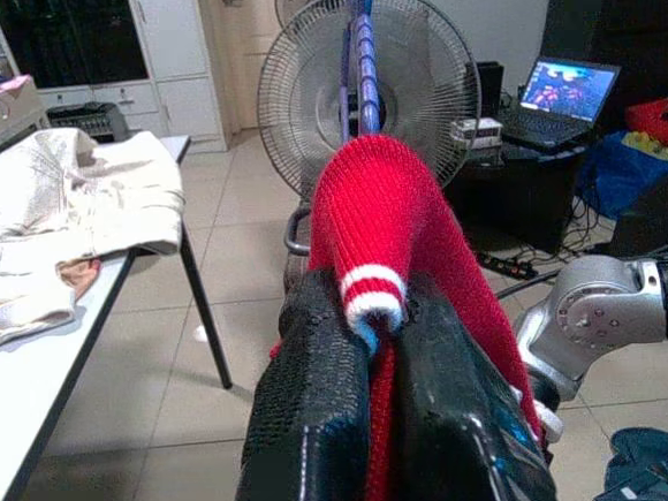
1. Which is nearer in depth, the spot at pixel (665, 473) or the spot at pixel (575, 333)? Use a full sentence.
From the camera's viewpoint, the closer of the spot at pixel (665, 473) and the spot at pixel (575, 333) is the spot at pixel (575, 333).
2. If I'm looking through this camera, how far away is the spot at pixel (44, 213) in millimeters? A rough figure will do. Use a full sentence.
The camera is separated from the spot at pixel (44, 213) by 655 mm.
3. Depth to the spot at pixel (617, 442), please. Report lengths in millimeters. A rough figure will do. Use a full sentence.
The camera depth at the spot at pixel (617, 442) is 1162 mm.
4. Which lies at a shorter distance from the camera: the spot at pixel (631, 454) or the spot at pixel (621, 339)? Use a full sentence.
Of the spot at pixel (631, 454) and the spot at pixel (621, 339), the one in front from the camera's view is the spot at pixel (621, 339).
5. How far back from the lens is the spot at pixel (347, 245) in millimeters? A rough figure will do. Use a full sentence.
The camera depth at the spot at pixel (347, 245) is 70 mm.
